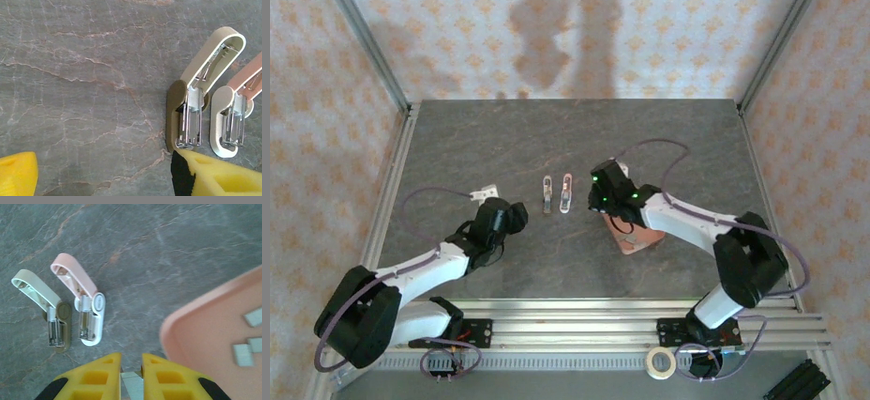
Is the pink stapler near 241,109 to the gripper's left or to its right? Right
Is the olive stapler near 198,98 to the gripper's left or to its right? Right
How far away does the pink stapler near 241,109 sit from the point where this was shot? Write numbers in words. Twenty-one centimetres
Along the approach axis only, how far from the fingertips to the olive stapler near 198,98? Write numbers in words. Ten centimetres
